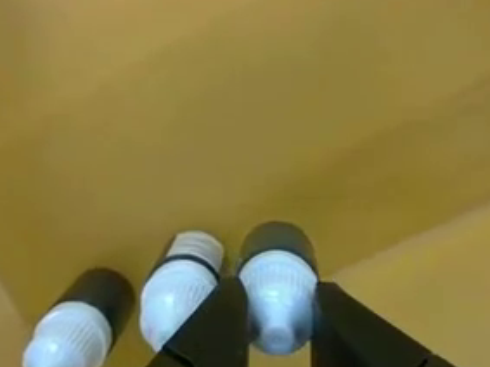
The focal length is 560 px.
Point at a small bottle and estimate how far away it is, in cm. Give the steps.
Position in the image: (276, 283)
Edge pixels: (246, 288), (314, 288)
Span in the image = 314 - 246 = 68 px
Real span ~ 1.2 cm
Distance from the camera = focal length * real span / span in the image = 560 * 1.2 / 68 = 9.9 cm
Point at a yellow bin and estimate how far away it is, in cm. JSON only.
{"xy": [253, 104], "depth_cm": 14.8}
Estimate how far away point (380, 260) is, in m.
0.155
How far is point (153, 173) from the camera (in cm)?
15.3
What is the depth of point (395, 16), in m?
0.141
